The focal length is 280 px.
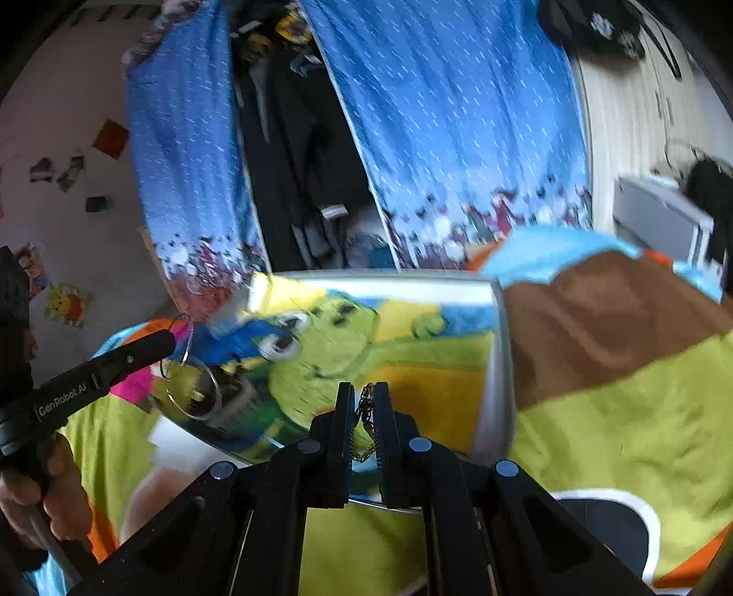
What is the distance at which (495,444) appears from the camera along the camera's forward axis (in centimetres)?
16.7

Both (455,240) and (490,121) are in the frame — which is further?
(455,240)

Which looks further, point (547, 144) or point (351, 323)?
point (547, 144)

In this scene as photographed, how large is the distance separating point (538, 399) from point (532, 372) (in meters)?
0.027

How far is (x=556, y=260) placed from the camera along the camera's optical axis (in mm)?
295

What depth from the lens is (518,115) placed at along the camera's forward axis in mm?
480

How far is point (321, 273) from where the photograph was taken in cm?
37.5

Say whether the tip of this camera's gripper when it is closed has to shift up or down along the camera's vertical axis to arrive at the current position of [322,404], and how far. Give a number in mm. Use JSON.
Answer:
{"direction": "down", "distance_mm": 41}

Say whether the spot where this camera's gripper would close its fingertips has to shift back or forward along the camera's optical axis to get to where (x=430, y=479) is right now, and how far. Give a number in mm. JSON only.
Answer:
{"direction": "back", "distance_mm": 69}

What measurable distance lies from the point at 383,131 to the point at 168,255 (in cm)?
101.6

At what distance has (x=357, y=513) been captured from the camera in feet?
0.555

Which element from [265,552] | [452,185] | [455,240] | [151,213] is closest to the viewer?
[265,552]

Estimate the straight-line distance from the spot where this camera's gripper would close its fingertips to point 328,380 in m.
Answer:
0.144

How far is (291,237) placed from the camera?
916 millimetres

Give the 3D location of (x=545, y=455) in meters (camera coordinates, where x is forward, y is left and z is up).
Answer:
(0.165, -0.143, -0.106)

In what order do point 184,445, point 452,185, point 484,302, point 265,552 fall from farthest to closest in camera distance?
point 452,185 → point 484,302 → point 184,445 → point 265,552

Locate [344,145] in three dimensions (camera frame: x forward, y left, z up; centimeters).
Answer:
(74.0, 5.4, 52.9)

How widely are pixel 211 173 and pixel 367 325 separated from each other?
841mm

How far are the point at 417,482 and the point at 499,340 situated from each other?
0.675ft

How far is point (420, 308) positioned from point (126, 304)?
2343 millimetres

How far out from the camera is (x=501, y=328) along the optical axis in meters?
0.238

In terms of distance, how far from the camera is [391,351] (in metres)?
0.280

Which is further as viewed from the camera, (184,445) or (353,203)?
(353,203)

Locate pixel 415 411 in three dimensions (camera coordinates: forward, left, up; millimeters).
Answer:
(221, -44, -76)

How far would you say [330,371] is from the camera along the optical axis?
0.906 feet

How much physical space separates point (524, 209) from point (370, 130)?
0.451 metres

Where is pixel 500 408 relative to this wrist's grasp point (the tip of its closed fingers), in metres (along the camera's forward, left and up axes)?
(0.057, -0.103, -0.031)
